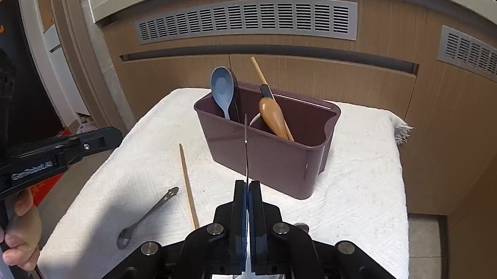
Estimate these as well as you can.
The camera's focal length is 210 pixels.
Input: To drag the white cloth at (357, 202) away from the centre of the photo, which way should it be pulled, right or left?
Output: right
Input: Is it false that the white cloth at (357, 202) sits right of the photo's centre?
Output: no
